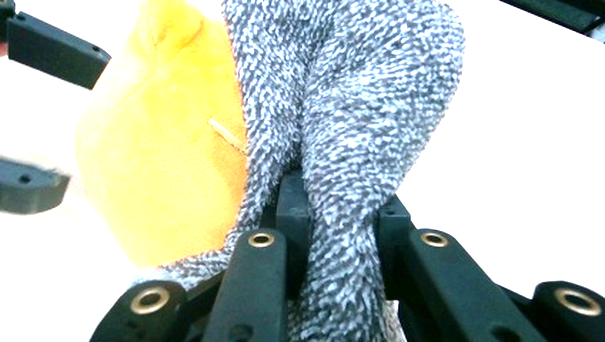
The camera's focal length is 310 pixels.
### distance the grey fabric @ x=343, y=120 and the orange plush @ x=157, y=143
It's about 7.6 centimetres.

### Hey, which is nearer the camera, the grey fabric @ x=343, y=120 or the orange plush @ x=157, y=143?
the grey fabric

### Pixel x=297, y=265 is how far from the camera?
7.8 centimetres or so.

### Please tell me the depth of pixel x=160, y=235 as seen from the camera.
The depth is 10.5 centimetres.

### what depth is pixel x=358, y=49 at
I'd estimate 9.0 centimetres.

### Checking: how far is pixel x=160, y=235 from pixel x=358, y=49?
Looks like 8.8 centimetres.

